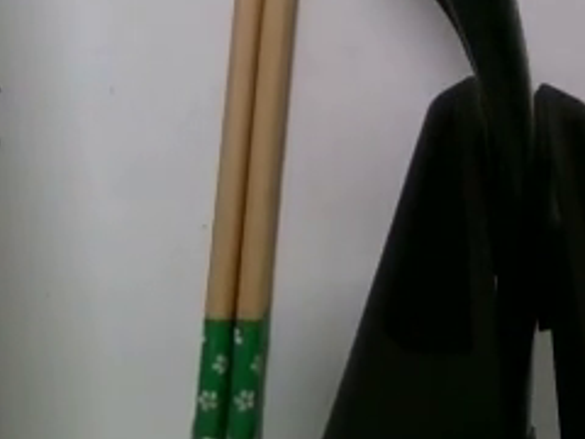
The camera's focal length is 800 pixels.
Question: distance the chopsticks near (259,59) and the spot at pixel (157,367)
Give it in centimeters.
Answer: Around 7.5 centimeters.

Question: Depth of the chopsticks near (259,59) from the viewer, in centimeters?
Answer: Around 18.4 centimeters.

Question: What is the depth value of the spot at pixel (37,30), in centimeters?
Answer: Around 19.2 centimeters.

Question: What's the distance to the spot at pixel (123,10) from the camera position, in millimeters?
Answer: Around 188 millimeters.

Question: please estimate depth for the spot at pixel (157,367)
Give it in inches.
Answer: Around 7.7 inches.

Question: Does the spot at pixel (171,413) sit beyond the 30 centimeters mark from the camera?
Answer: Nope.

